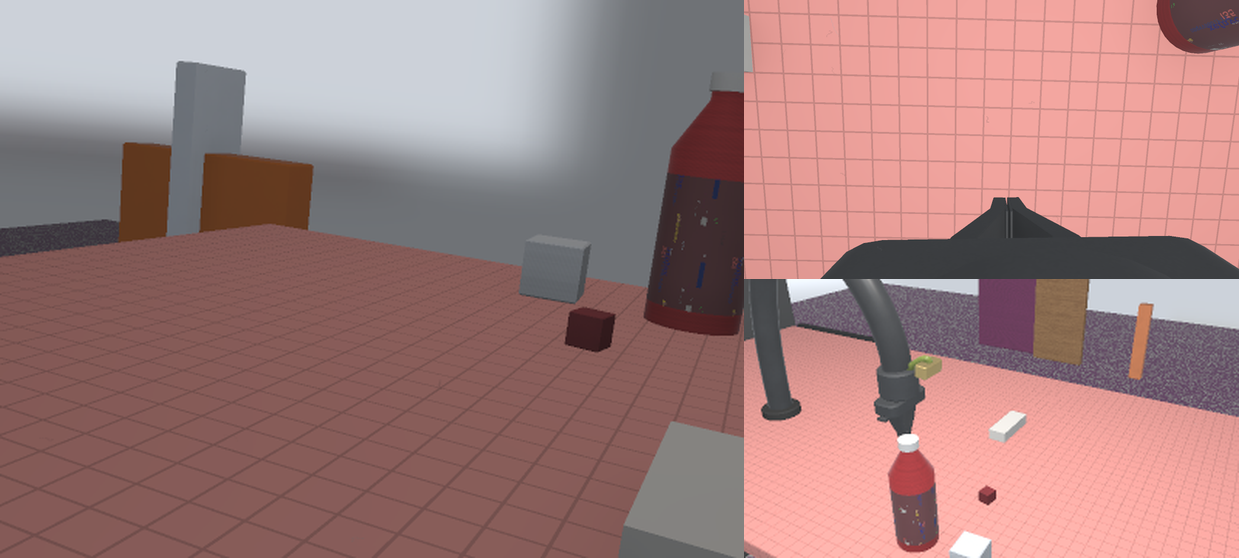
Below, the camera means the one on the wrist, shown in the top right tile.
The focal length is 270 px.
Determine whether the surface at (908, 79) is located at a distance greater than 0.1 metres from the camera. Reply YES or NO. YES
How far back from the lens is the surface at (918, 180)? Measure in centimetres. 21.7 centimetres, roughly.
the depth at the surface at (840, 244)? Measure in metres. Depth: 0.224 metres.
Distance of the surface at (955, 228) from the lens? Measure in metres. 0.223 metres, roughly.
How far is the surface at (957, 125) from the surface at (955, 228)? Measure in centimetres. About 8.4 centimetres apart.
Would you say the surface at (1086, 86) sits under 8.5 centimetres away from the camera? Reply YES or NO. NO
